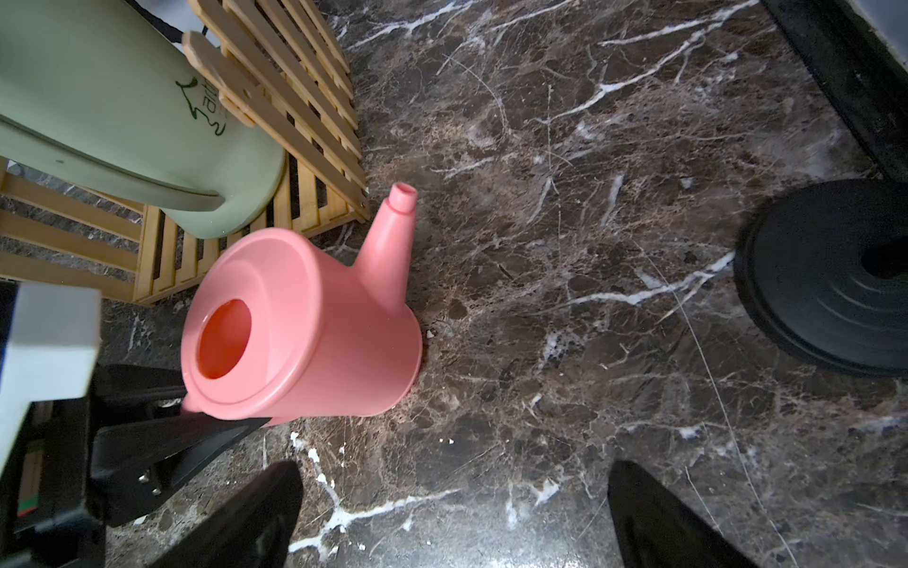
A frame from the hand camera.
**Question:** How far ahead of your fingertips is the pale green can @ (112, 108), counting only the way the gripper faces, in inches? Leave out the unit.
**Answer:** 7

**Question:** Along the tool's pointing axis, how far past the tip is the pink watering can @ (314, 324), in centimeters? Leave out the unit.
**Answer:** 6

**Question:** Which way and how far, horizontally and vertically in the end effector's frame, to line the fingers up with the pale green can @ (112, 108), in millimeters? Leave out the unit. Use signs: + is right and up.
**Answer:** -229, 95

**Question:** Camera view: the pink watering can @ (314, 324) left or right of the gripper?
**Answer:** left

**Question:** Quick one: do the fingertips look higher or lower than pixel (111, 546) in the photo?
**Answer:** higher

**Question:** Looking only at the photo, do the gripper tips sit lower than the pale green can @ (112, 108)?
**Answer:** yes

